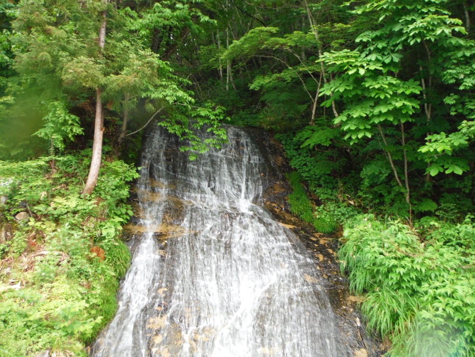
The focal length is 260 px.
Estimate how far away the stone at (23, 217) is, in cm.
510.4
